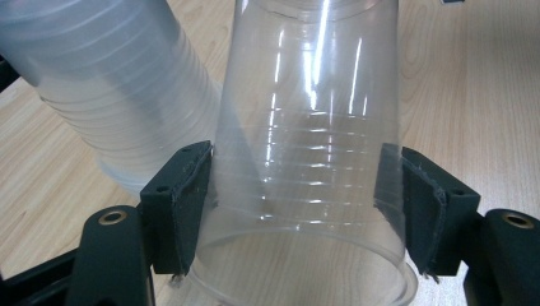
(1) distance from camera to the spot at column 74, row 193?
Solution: Roughly 0.241 metres
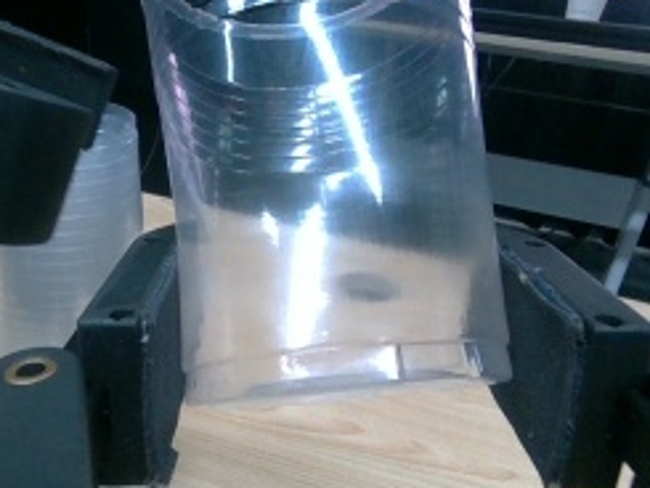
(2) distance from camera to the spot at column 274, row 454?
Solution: Roughly 0.303 metres
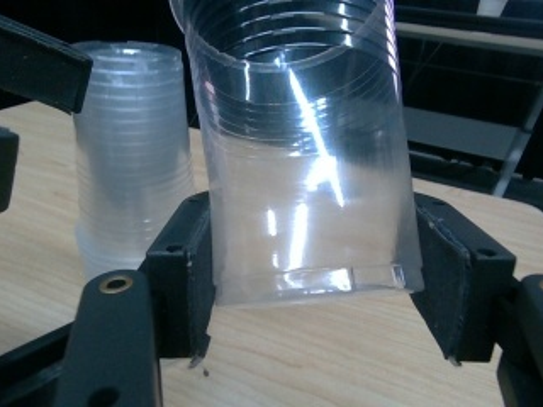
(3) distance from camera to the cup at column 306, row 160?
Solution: Roughly 0.076 metres
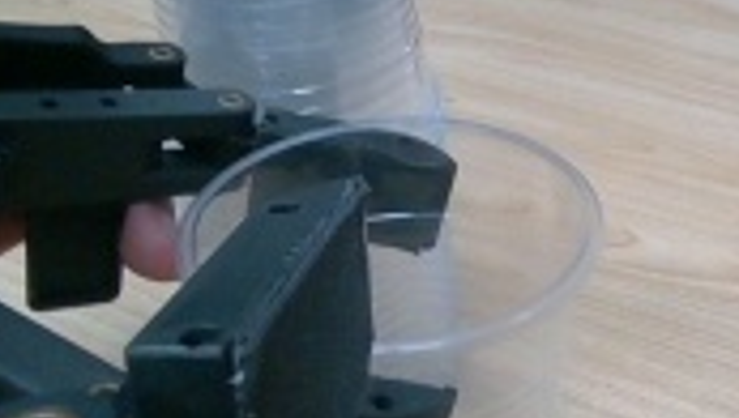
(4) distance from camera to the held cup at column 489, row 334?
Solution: Roughly 0.140 metres
